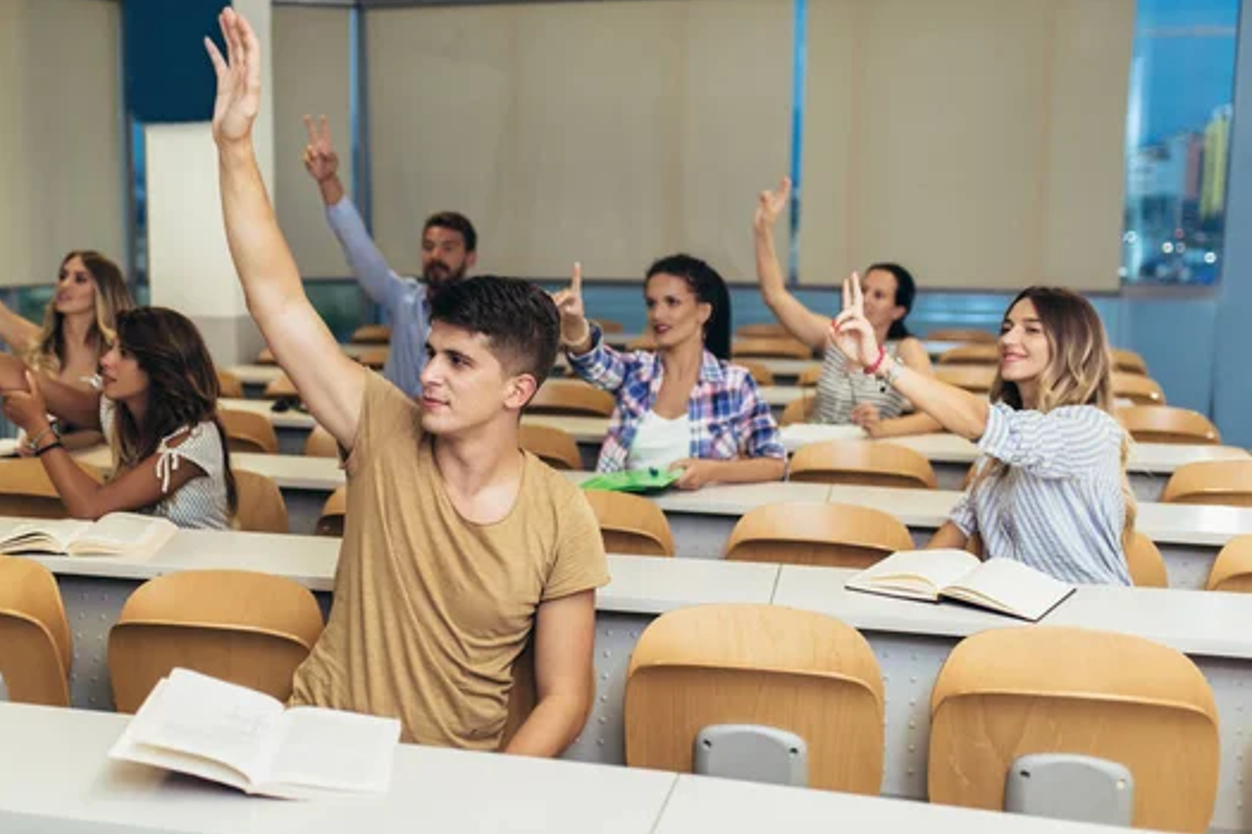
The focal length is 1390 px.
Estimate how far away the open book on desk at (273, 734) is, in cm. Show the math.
Edges: (134, 713), (391, 776)
Physical size ≈ 35.8 cm
Size in the image = √((391 - 134)² + (776 - 713)²) = 265 px
Depth = focal length × physical size / size in the image = 1390 × 35.8 / 265 = 187.8 cm
